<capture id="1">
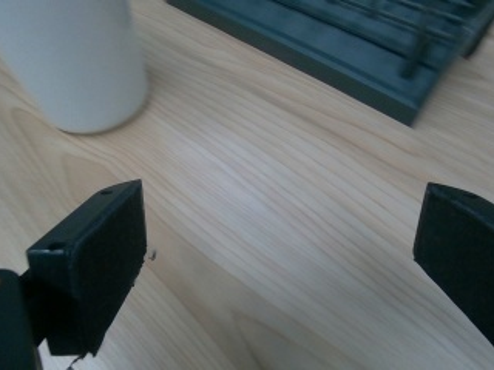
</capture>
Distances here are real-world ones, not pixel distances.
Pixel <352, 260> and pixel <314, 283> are 2cm apart.
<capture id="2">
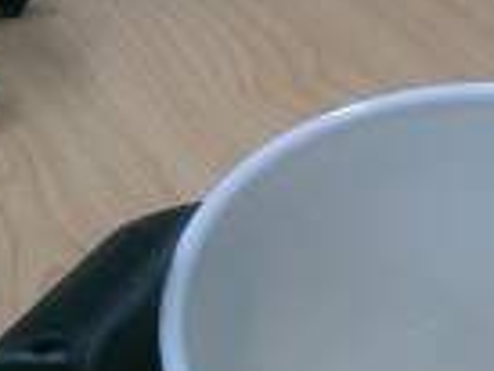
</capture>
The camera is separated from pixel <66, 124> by 31cm.
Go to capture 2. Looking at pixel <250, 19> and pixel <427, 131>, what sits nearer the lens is pixel <427, 131>.
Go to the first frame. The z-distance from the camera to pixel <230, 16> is 24cm.
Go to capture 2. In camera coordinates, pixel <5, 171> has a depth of 29cm.
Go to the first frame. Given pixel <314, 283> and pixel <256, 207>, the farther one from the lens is pixel <256, 207>.
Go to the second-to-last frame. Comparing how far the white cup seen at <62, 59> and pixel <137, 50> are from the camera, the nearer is the white cup seen at <62, 59>.
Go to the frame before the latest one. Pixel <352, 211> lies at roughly 16cm from the camera.
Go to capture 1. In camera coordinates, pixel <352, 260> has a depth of 15cm.
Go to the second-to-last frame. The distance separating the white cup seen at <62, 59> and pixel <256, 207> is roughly 11cm.
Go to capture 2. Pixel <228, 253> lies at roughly 9cm from the camera.
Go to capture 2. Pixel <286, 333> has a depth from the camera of 10cm.
